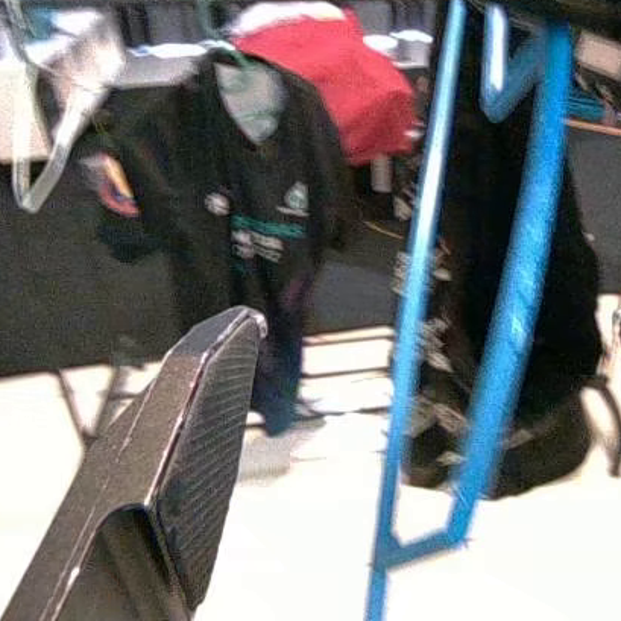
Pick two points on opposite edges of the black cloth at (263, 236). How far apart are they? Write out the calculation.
Real span: about 28.2 cm
Edges: (172, 273), (348, 202)
Span in the image = sqrt((348 - 172)^2 + (273 - 202)^2) = 190 px
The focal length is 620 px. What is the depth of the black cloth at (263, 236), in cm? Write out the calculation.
Depth = focal length * real span / span in the image = 620 * 28.2 / 190 = 92.0 cm
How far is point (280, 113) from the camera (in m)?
0.89
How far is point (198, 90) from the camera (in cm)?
85.4
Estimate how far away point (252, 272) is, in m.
0.94
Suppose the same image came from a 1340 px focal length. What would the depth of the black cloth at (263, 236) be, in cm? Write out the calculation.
Depth = focal length * real span / span in the image = 1340 * 28.2 / 190 = 198.9 cm
